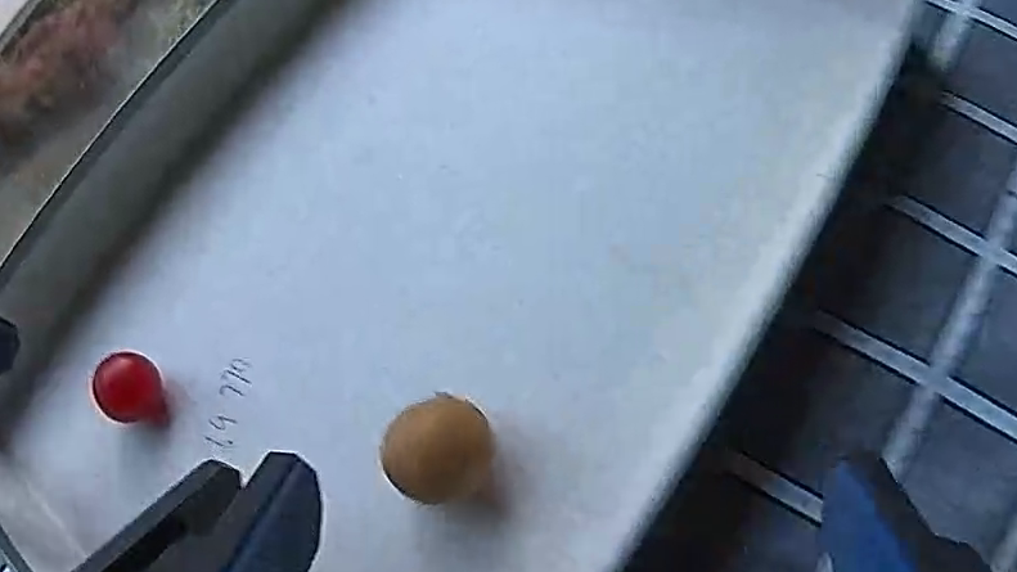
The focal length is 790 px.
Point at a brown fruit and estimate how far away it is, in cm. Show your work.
Position in the image: (435, 445)
Endpoints: (380, 461), (492, 438)
Size in pixels = sqrt((492 - 380)^2 + (461 - 438)^2) = 114 px
Real size: about 2.7 cm
Depth = focal length * real size / size in pixels = 790 * 2.7 / 114 = 18.7 cm
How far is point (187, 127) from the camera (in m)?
0.25
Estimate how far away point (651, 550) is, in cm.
18.0
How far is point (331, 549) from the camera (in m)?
0.19
